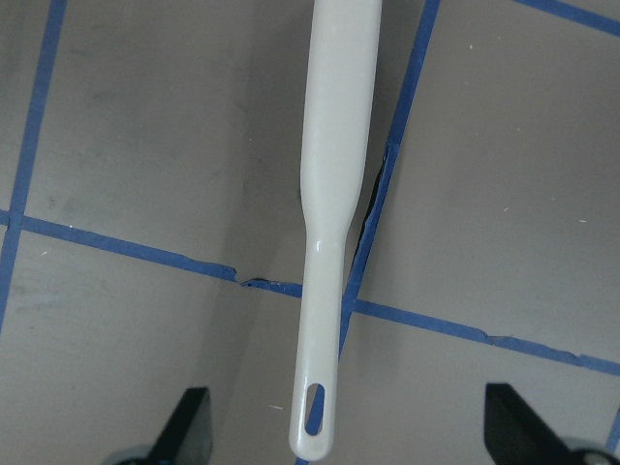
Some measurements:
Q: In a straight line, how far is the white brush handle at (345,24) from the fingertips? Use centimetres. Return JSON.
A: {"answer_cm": 19.8}
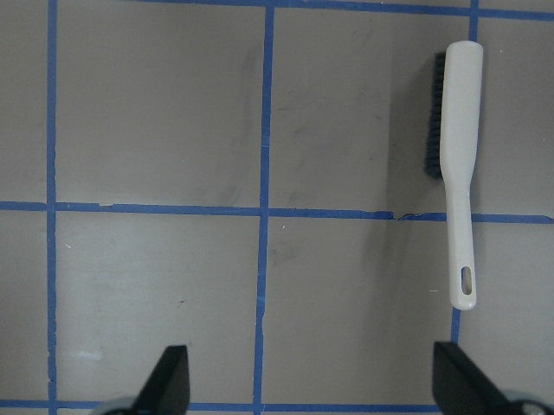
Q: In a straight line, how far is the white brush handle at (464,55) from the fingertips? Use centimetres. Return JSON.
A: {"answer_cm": 37.9}
